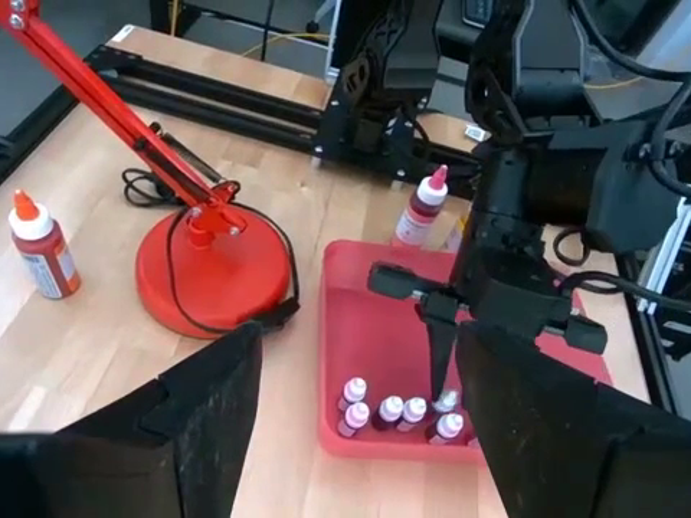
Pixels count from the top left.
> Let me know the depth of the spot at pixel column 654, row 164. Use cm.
27.8 cm
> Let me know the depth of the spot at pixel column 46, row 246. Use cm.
35.5 cm
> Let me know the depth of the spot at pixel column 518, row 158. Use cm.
34.3 cm
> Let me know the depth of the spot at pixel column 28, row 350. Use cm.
37.3 cm
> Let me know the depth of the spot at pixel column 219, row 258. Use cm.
43.8 cm
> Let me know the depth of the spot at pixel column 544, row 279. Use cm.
31.8 cm
